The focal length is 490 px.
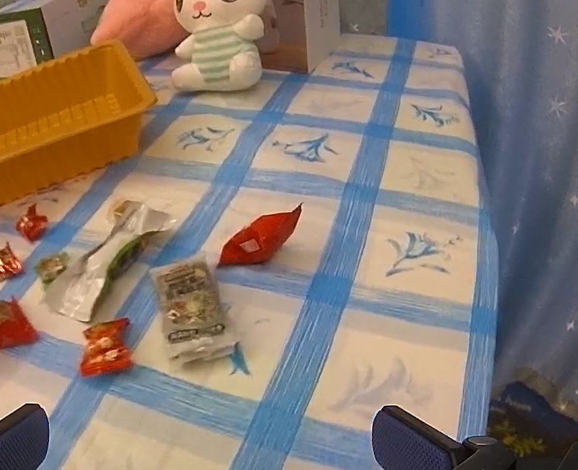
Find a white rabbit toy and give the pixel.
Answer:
(222,20)

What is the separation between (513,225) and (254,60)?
54.6 cm

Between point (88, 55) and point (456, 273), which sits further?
point (88, 55)

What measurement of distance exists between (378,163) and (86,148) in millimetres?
276

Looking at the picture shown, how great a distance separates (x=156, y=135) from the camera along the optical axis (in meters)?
0.523

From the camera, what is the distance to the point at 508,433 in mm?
992

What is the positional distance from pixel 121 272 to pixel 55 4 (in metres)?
0.498

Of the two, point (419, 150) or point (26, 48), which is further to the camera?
point (26, 48)

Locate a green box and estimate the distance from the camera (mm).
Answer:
(17, 33), 630 mm

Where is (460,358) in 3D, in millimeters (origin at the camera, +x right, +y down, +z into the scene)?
(112, 76, 302)

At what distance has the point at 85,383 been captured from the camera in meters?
0.295

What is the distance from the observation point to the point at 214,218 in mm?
417

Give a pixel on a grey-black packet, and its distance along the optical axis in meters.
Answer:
(195, 312), 0.313 meters

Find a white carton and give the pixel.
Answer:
[299,0]

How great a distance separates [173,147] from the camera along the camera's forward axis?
0.503 m

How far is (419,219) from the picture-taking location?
1.320 ft

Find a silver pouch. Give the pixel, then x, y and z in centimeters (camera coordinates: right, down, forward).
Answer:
(105,272), at (-13.3, 2.6, 34.6)

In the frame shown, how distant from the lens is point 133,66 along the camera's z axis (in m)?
0.506

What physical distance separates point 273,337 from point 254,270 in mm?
63

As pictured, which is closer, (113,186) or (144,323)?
(144,323)

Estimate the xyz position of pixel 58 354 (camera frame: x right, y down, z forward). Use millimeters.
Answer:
(-158, 81, 313)

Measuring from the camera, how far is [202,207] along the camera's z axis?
429 mm
